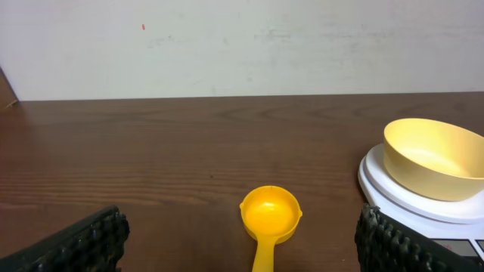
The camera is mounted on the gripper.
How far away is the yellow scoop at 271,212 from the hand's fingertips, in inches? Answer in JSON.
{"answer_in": 8.1}
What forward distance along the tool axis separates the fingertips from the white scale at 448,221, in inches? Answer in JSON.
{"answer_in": 4.9}
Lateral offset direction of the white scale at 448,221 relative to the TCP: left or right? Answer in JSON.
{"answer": "right"}
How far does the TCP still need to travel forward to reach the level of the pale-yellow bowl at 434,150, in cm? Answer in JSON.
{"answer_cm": 21.4}
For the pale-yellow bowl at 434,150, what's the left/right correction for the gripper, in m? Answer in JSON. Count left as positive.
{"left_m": -0.256}
